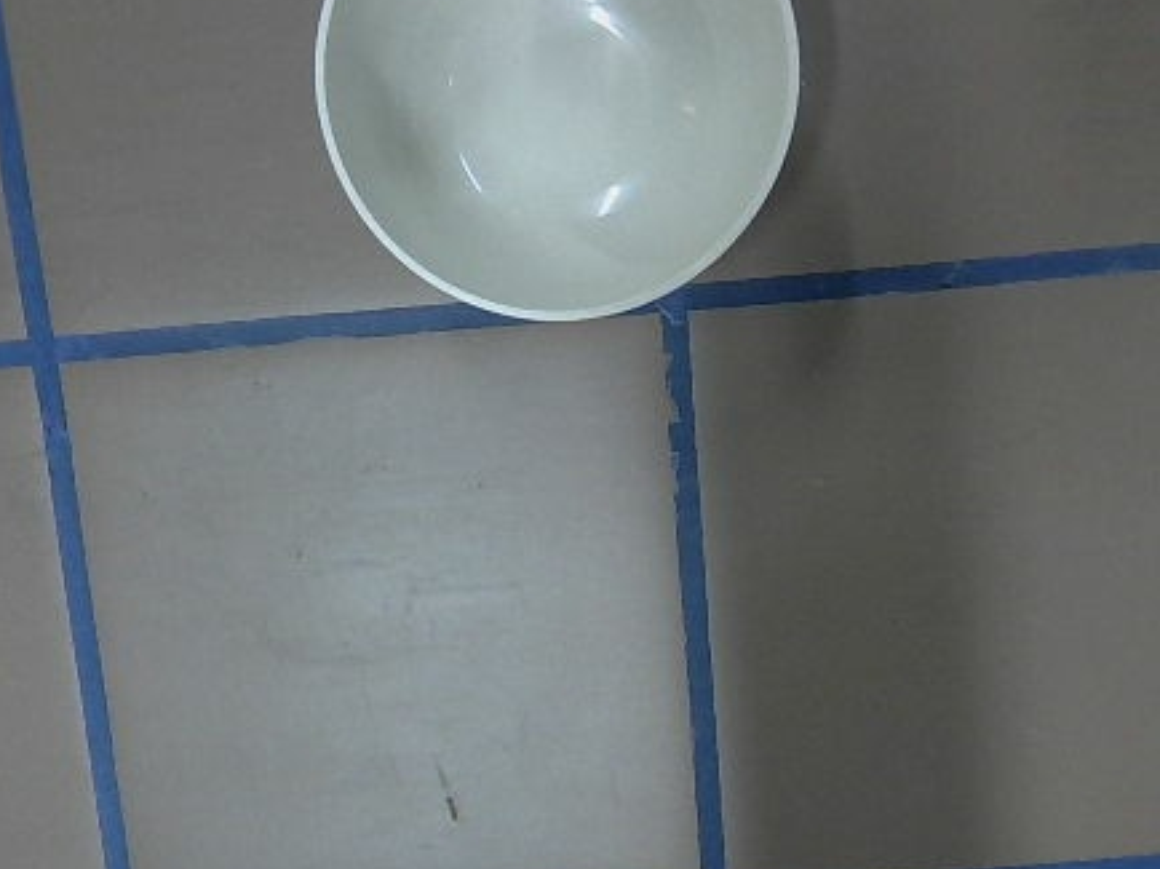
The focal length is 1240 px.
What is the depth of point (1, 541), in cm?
48.5
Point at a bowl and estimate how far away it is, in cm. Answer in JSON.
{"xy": [559, 54], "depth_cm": 44.7}
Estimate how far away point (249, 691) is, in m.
0.491
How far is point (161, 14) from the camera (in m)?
0.453
